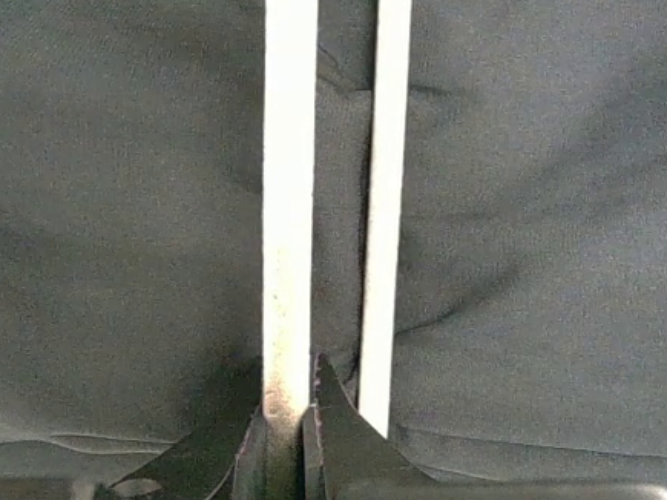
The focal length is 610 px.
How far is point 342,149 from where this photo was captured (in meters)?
0.128

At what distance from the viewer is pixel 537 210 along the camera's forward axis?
0.142 m

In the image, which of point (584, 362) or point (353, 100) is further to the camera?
point (584, 362)

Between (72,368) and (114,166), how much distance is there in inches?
2.08

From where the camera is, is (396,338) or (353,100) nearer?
(353,100)

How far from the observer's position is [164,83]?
13.6cm

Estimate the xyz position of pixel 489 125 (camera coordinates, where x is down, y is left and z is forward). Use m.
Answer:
(-0.027, -0.034, 0.135)

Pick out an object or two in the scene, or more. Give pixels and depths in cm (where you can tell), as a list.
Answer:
- hanger (290, 149)
- trousers (39, 180): 13.9 cm

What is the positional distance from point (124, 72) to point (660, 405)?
15.1 centimetres

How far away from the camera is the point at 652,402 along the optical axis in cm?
15.1

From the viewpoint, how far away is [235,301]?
13.7 cm

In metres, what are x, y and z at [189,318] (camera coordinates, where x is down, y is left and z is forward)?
(0.016, 0.034, 0.139)

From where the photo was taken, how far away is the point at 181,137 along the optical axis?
5.39 inches

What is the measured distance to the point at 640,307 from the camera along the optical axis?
0.148 meters

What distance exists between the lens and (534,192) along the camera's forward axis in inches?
5.58

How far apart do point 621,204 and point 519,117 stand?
0.034m
